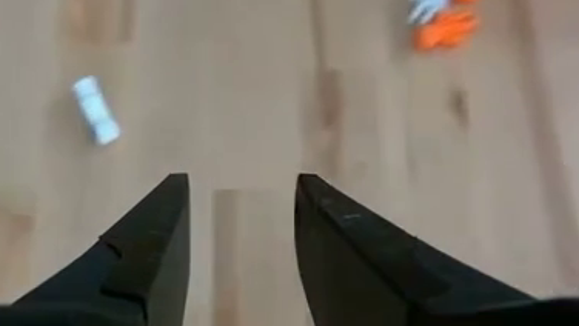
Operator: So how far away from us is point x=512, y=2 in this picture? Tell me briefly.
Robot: Relative to the camera, point x=512, y=2 sits at a depth of 0.294 m.
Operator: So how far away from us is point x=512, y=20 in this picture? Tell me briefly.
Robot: Relative to the camera, point x=512, y=20 sits at a depth of 0.291 m.
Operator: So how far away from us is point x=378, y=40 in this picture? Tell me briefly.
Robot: Relative to the camera, point x=378, y=40 sits at a depth of 0.279 m.
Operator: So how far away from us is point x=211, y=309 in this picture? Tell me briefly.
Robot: Relative to the camera, point x=211, y=309 sits at a depth of 0.235 m.
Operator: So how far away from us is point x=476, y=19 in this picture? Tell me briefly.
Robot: Relative to the camera, point x=476, y=19 sits at a depth of 0.289 m.
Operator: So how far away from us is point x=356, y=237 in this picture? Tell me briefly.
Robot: Relative to the camera, point x=356, y=237 sits at a depth of 0.081 m.
